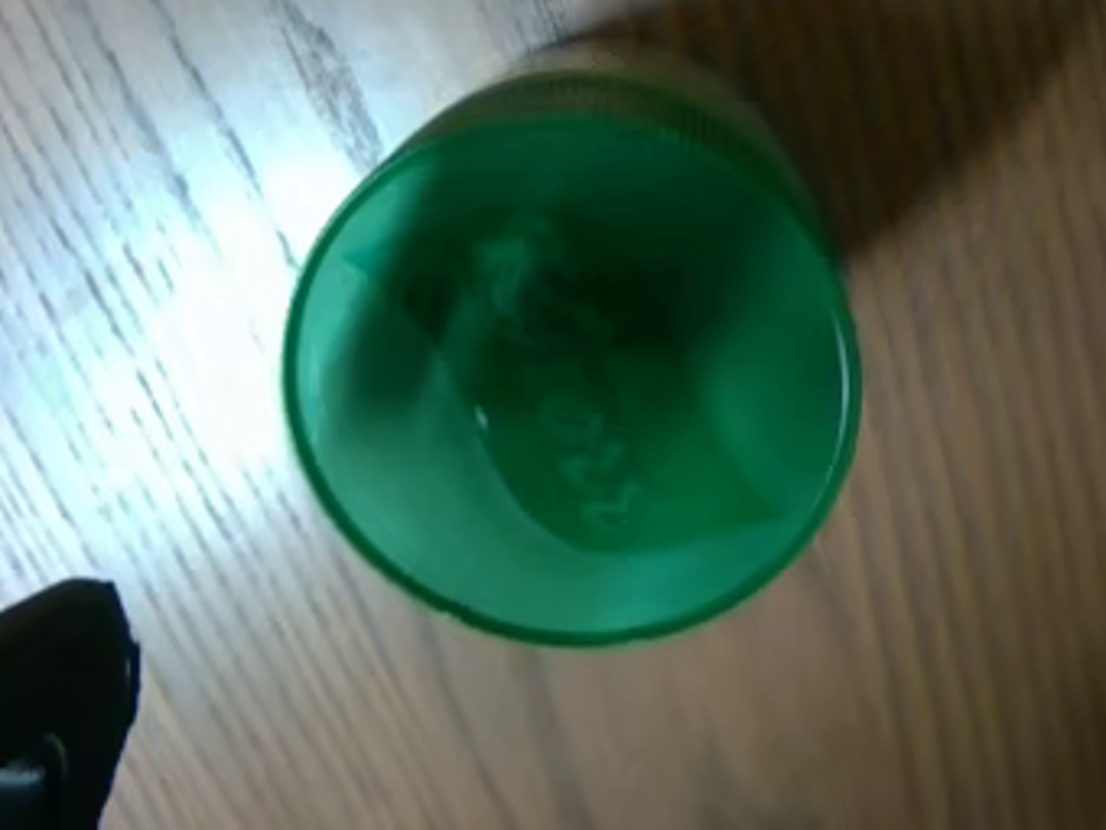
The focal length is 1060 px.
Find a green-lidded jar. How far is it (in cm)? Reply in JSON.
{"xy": [574, 346], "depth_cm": 11.7}
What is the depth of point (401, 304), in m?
0.116
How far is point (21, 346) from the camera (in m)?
0.210
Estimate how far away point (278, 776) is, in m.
0.237
